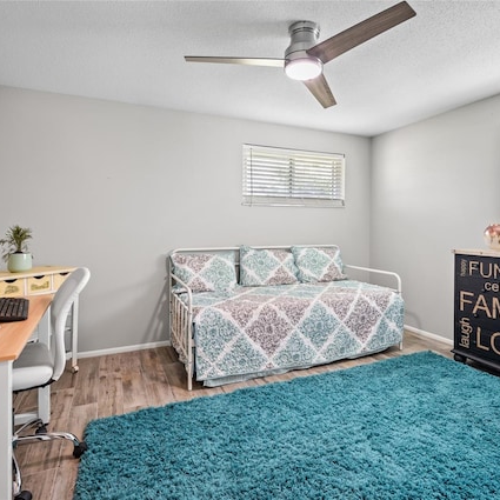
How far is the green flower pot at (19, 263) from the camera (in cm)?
246.9
